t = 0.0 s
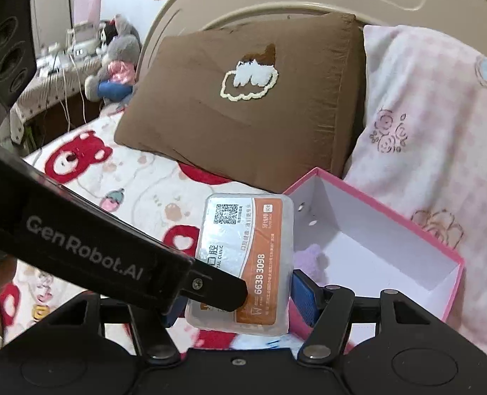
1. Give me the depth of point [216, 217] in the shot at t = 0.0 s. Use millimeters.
157 mm
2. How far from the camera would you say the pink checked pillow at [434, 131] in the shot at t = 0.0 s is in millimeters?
281 mm
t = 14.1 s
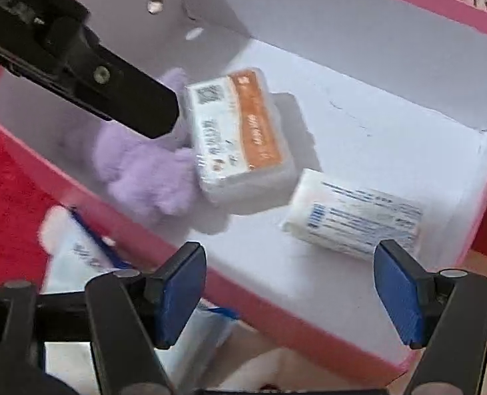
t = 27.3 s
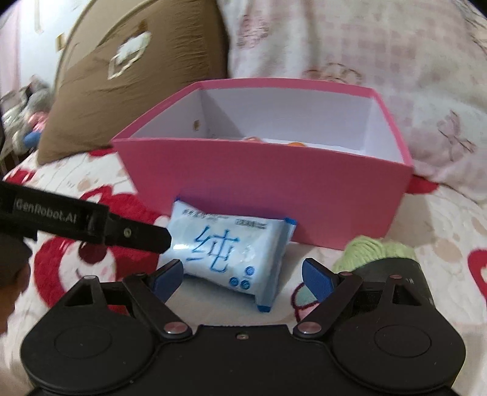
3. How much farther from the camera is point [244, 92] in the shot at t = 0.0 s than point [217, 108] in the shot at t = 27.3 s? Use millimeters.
125 mm
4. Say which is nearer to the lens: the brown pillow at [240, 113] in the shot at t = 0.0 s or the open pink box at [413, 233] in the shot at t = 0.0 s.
The open pink box
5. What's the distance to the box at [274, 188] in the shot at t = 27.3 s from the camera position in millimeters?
181 mm
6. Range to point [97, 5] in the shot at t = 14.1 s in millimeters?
326 mm
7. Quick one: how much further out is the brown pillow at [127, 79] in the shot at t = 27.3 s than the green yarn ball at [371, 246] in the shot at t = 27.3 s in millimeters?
235 mm
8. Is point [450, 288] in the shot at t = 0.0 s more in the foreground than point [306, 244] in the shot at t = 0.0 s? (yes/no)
Yes
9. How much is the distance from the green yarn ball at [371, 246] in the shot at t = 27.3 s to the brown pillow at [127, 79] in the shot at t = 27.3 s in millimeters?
504 mm
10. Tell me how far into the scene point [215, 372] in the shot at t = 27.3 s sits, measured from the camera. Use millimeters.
41 mm
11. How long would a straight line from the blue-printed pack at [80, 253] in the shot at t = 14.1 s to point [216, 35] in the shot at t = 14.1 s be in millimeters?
221 mm
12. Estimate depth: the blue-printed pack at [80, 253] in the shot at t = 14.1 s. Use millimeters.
285 mm
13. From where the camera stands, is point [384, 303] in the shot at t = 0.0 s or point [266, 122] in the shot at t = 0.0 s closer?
Point [384, 303] in the shot at t = 0.0 s
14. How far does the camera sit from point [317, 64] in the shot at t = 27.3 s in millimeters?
279 mm
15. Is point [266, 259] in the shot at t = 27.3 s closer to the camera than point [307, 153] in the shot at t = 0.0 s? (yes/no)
Yes
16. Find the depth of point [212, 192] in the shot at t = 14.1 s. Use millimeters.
310 mm
